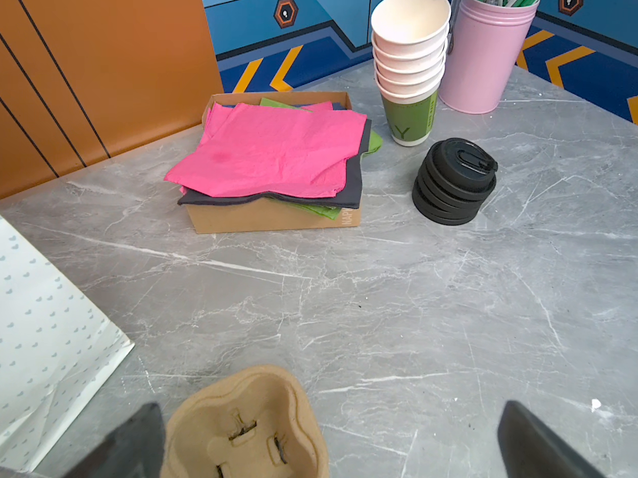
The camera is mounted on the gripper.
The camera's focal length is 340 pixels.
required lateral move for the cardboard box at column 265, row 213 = left
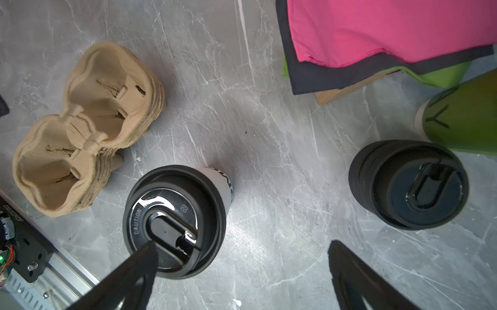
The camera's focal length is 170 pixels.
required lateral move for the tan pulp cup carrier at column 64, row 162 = left
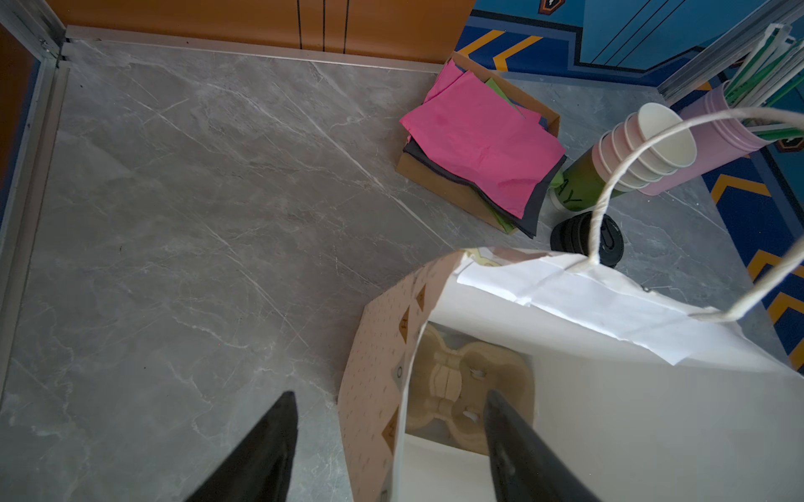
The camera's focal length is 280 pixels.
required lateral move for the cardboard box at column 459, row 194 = right
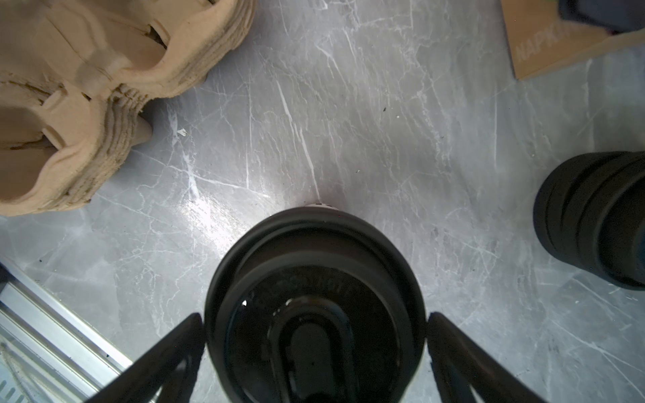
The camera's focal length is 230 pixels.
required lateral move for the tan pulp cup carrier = left
